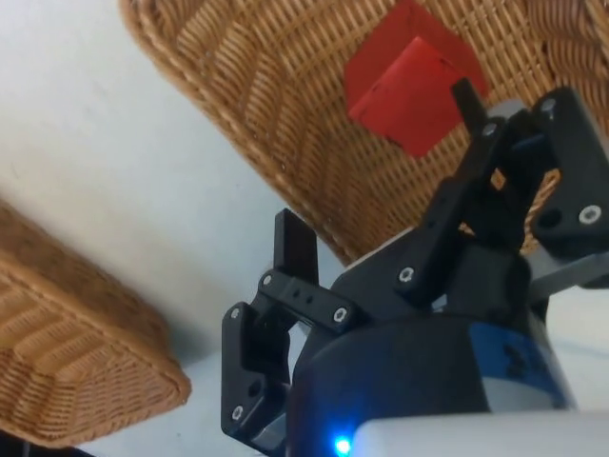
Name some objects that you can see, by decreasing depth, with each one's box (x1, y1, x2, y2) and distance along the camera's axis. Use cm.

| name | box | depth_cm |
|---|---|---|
| brown wicker basket | [0, 204, 190, 447] | 53.9 |
| brown wicker basket | [121, 0, 609, 262] | 32.1 |
| red cube | [345, 0, 488, 157] | 27.7 |

